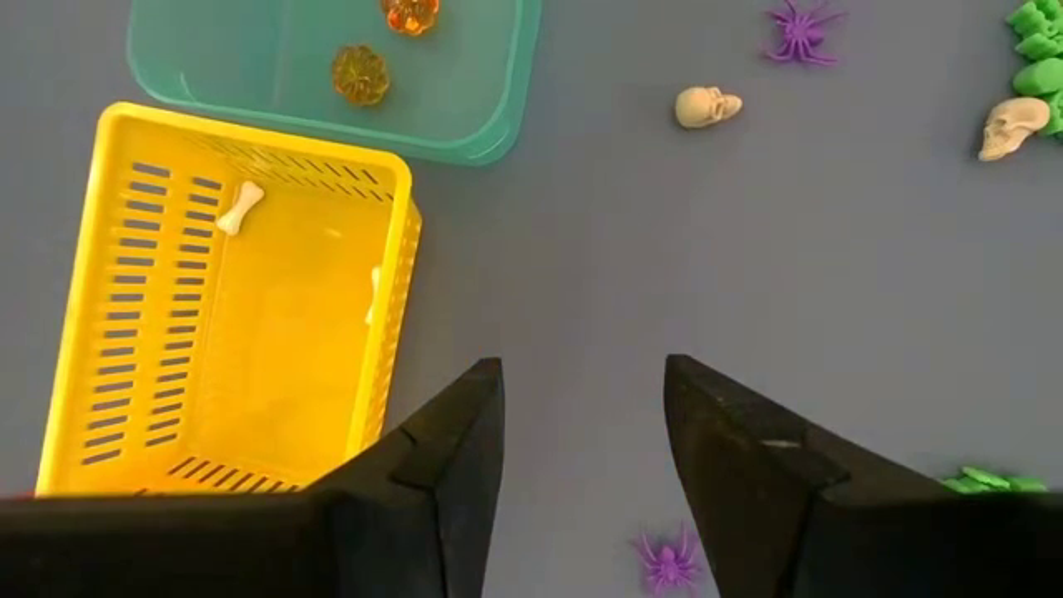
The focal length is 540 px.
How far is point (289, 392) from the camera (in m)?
0.237
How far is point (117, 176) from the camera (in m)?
0.190
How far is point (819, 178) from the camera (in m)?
0.211
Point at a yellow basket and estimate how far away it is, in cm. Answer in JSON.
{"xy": [226, 351], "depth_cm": 24.1}
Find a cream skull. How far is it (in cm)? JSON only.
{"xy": [1017, 118], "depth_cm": 19.2}
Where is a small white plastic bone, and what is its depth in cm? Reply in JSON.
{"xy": [253, 193], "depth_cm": 23.3}
